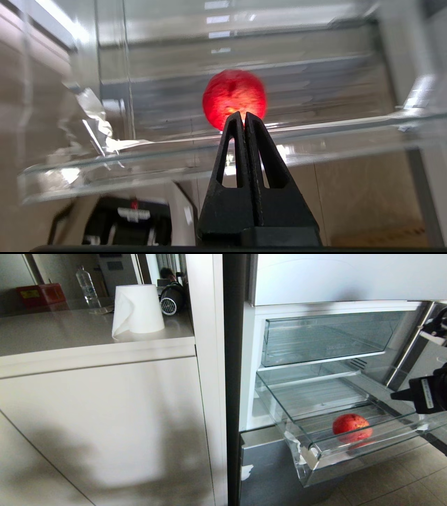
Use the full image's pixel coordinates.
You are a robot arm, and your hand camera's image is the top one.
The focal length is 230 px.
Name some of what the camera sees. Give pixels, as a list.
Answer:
- fruit [233, 94]

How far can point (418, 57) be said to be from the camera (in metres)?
0.327

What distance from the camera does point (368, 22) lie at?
1.244ft

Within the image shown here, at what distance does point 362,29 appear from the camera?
1.254 ft

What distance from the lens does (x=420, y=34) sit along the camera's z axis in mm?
318
